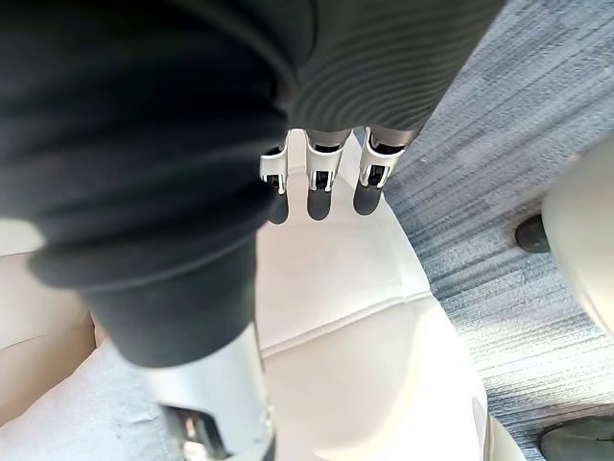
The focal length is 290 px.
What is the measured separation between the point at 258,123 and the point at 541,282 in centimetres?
61.6

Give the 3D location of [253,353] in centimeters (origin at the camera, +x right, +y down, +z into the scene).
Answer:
(-1.2, 3.0, 7.7)

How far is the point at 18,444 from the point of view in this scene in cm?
30.6

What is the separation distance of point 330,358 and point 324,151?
7.76 inches

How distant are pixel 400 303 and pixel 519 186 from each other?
0.34 meters

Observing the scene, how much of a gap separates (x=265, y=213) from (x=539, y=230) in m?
0.57

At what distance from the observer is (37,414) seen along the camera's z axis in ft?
1.06

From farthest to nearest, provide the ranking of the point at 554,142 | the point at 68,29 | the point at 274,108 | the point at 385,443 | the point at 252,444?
the point at 554,142 > the point at 385,443 > the point at 252,444 > the point at 274,108 > the point at 68,29

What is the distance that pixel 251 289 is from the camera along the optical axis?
0.07 m

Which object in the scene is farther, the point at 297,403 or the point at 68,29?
the point at 297,403

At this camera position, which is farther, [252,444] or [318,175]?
[318,175]

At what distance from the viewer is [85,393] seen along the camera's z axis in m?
0.33

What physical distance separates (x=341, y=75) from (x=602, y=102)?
1.960ft

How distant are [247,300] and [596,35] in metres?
0.67

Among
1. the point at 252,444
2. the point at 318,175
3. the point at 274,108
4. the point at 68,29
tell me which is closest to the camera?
the point at 68,29

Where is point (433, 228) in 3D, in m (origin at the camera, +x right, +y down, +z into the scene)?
(0.261, -0.028, 0.569)

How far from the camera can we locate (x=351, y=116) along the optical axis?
0.09 m

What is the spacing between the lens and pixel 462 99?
53.1cm

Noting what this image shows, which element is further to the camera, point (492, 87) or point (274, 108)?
point (492, 87)

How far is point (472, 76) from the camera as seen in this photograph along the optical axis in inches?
20.46

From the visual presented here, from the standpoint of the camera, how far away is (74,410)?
317 mm

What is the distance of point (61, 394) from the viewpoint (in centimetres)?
32.9

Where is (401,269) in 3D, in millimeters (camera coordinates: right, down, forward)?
(142, 38, 407)
